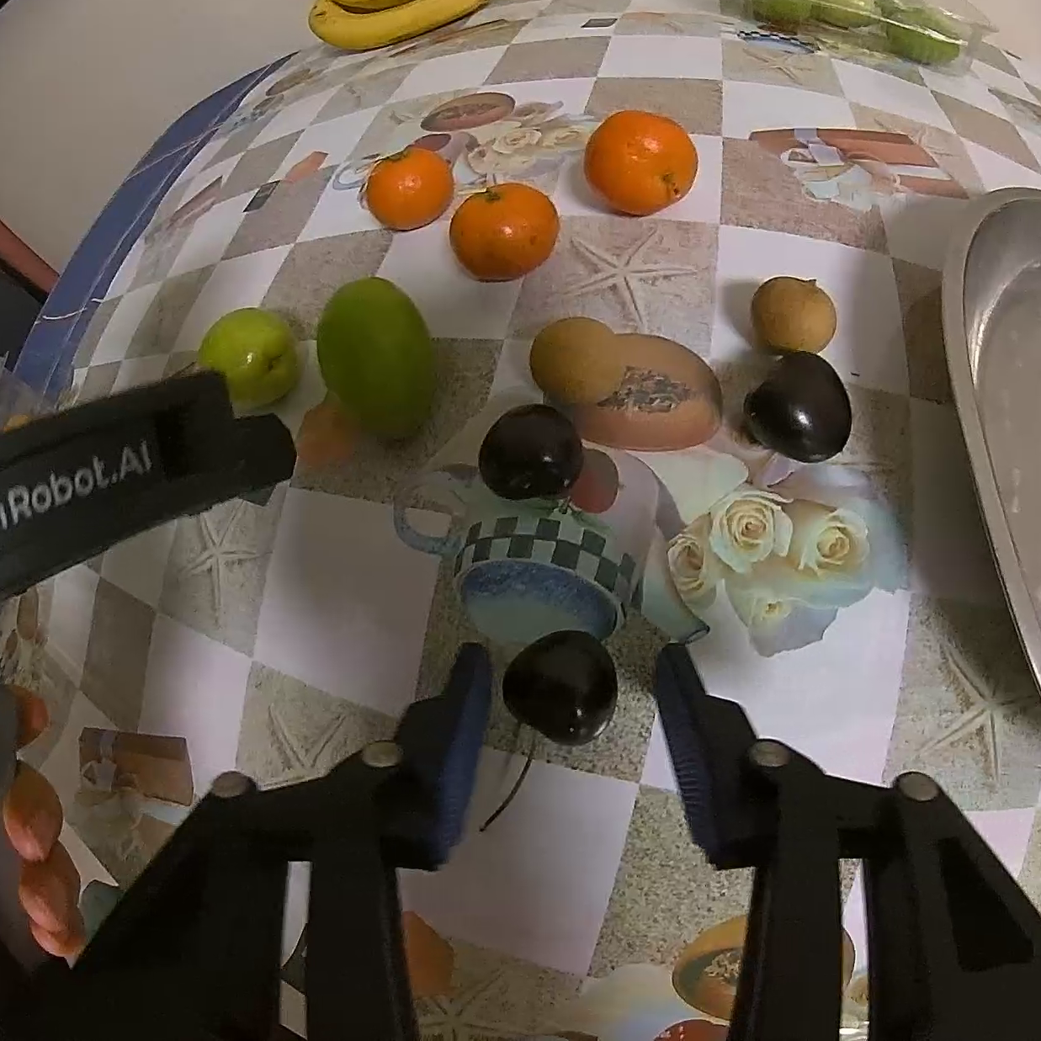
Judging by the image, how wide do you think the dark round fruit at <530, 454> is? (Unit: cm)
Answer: 2.7 cm.
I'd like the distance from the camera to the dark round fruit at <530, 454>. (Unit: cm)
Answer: 12.8 cm.
